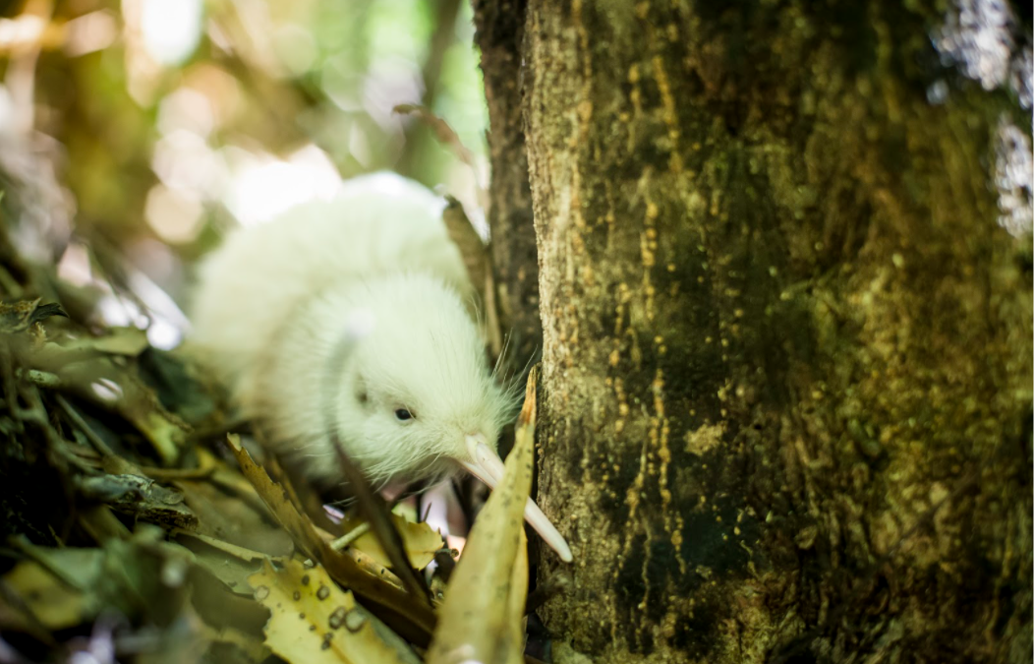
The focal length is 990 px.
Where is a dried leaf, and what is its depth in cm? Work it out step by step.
Position in the image: (336, 562)
Endpoints: (229, 440), (430, 638)
Size in the image = √((430 - 229)² + (638 - 440)²) = 282 px
Physical size ≈ 11.0 cm
Distance = focal length × physical size / size in the image = 990 × 11.0 / 282 = 38.6 cm
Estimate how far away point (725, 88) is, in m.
0.342
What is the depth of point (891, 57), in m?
0.323
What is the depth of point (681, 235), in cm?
35.8
